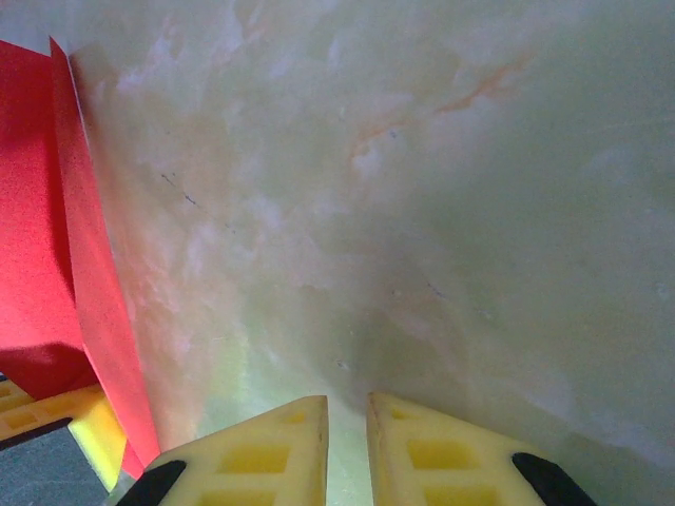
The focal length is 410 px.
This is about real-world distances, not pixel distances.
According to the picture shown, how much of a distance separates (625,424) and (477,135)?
48 millimetres

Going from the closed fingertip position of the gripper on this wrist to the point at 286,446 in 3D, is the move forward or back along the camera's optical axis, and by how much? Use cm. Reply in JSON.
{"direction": "back", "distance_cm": 2.3}

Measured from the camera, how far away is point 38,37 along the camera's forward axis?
0.158 meters

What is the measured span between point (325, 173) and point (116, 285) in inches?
5.23

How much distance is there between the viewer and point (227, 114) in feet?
0.322

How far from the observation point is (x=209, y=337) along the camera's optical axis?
0.135 metres

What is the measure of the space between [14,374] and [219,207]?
0.405ft

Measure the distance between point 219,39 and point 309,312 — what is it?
0.218 ft

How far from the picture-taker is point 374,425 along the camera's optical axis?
77 millimetres

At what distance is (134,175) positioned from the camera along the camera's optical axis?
0.452 feet

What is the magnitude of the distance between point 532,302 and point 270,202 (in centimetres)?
6.0

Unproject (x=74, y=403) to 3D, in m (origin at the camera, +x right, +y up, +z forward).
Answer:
(-0.100, -0.056, 0.152)

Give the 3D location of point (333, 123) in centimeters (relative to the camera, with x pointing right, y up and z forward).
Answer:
(-0.1, 2.5, 7.9)

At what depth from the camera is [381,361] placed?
0.290 ft

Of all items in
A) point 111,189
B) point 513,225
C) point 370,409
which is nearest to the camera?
point 513,225

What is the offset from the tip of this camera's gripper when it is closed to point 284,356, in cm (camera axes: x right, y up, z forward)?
(-1.7, 0.9, 1.8)

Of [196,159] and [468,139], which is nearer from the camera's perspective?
[468,139]

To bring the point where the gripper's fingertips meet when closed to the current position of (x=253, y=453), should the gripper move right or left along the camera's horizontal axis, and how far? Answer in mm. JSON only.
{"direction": "left", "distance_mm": 17}

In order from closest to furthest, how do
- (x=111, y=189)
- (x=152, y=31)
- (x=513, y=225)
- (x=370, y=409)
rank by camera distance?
1. (x=513, y=225)
2. (x=370, y=409)
3. (x=152, y=31)
4. (x=111, y=189)

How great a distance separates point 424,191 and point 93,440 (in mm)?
149

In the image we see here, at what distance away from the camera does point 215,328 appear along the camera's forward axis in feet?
0.430

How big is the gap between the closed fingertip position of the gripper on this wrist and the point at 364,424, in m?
0.008

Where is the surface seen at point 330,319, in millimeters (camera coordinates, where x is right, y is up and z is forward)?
(-2, -15, 95)

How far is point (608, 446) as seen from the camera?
0.205ft

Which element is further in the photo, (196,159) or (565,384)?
(196,159)

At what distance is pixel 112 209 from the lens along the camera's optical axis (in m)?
0.158

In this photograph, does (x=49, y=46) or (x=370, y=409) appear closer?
(x=370, y=409)
